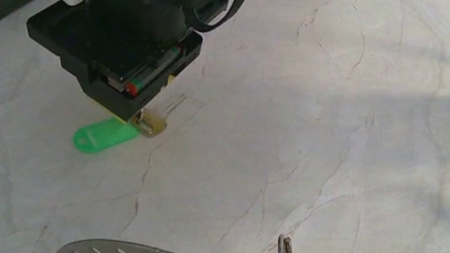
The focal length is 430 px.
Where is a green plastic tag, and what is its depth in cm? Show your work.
Location: (96, 137)
Edge pixels: (74, 145), (132, 125)
Apparent span = √((132 − 74)² + (145 − 125)²) = 61 px
Actual span ≈ 4.2 cm
Depth = focal length × actual span ÷ apparent span = 430 × 4.2 ÷ 61 = 29.6 cm
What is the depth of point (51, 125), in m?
0.313
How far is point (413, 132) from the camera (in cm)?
36.7
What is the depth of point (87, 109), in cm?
32.8
